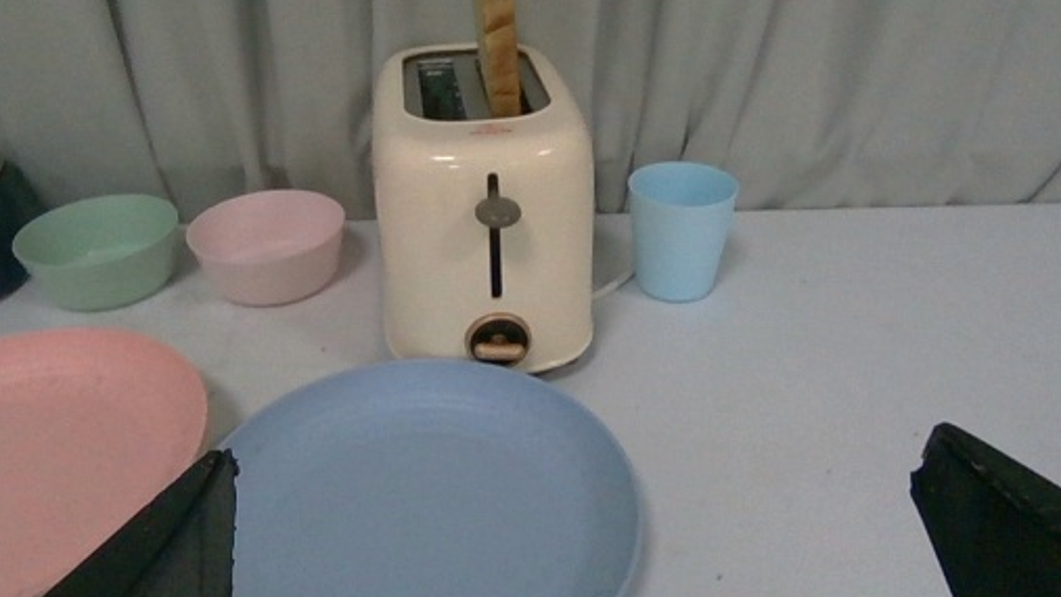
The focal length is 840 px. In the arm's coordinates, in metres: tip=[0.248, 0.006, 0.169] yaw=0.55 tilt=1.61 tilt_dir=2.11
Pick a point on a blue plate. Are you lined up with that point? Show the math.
Blue plate: at (440, 531)
Where the gripper would land, going straight down: below the image
Error right in the image ≈ -0.033 m
Error up in the image ≈ 0.235 m
Image right, in the arm's axes = (cos(yaw), sin(yaw)) = (cos(0.55), sin(0.55)) = (0.853, 0.523)
Image up, in the arm's axes = (-sin(yaw), cos(yaw)) = (-0.523, 0.853)
Move = error right · image right + error up · image up = -0.033 · (0.853, 0.523) + 0.235 · (-0.523, 0.853) = (-0.151, 0.183) m
New position = tip + move = (0.248, 0.006) + (-0.151, 0.183) = (0.097, 0.189) m
Length of the move = √((-0.151)² + 0.183²) = 0.237 m
Lined up (within 0.02 m)? 0.237 ≥ 0.02, so no
